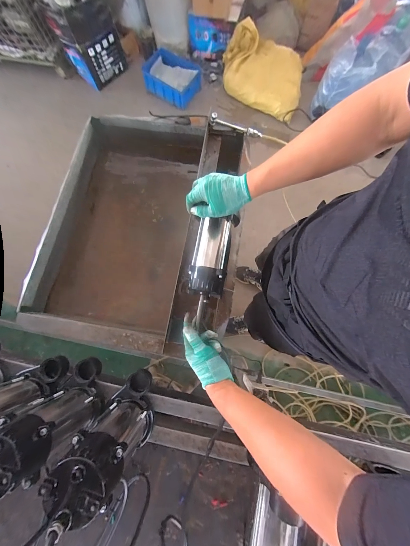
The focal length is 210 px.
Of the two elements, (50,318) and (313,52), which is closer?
(50,318)

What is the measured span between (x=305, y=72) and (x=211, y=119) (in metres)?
1.591

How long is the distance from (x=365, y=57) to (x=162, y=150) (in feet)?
4.705

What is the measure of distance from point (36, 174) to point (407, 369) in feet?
6.674

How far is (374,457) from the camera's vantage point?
480 millimetres

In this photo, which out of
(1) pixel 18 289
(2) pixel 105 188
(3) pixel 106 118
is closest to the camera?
(3) pixel 106 118

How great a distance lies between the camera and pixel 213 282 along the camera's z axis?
49.0cm

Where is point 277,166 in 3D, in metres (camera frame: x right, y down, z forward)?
(0.133, -0.196, 0.380)

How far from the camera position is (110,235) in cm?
79.8

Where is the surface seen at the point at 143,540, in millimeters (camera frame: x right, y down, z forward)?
(-128, 562, 436)

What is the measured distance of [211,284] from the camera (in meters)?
0.490

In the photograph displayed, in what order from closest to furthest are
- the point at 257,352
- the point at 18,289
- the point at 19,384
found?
the point at 19,384 → the point at 257,352 → the point at 18,289

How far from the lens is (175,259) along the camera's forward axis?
2.600ft

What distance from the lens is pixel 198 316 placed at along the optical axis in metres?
0.491

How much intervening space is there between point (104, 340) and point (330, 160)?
0.641 m

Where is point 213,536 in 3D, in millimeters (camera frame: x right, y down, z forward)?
(18, 583, 459)

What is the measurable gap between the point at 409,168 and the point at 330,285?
14.5 cm

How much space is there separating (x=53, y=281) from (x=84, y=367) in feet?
1.222

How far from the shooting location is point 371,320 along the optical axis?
203 millimetres

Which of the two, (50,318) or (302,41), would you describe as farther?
(302,41)

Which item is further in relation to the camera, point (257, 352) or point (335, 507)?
point (257, 352)

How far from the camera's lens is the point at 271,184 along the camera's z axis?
406 mm

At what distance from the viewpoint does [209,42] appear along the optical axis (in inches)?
60.78
